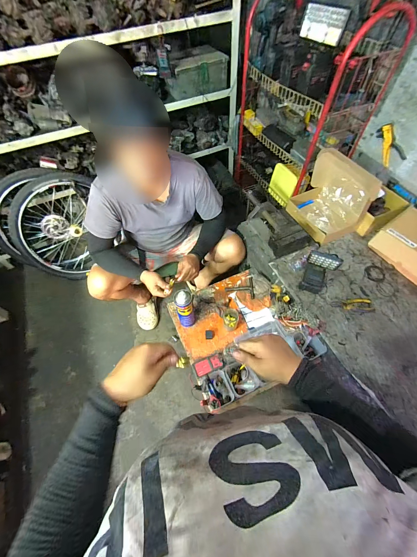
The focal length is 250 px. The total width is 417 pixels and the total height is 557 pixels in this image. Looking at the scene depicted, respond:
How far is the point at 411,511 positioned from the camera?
0.654ft

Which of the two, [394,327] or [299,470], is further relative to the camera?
[394,327]

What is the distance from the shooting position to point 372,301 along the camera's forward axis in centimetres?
94.7

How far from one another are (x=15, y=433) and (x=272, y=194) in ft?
6.17

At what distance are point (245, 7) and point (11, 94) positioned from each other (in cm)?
139.3

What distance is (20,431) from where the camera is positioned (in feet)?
3.94

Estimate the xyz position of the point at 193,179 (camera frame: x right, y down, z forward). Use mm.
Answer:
(-58, -386, 957)

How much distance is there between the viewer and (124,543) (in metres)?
0.19

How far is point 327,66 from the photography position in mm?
1037

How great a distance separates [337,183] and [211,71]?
96.1 centimetres

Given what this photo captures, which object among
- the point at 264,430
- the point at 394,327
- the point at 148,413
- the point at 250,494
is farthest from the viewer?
the point at 148,413

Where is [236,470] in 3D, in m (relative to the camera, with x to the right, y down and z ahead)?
(0.026, 0.179, 0.229)

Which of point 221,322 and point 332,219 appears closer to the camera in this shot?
point 221,322

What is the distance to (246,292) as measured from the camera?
3.499ft

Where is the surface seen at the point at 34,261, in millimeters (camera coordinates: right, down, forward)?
(-1062, -104, 1500)

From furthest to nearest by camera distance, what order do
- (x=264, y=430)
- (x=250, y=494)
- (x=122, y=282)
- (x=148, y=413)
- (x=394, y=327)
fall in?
(x=148, y=413), (x=122, y=282), (x=394, y=327), (x=264, y=430), (x=250, y=494)

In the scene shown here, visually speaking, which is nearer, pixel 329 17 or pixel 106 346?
pixel 329 17

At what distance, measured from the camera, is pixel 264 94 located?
1.70 metres

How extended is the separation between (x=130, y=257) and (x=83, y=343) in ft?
2.32

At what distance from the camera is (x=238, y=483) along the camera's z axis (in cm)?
21.8

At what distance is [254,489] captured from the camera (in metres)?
0.21

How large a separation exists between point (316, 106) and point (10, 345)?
2093 millimetres

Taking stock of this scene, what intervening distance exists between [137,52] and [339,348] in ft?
6.02
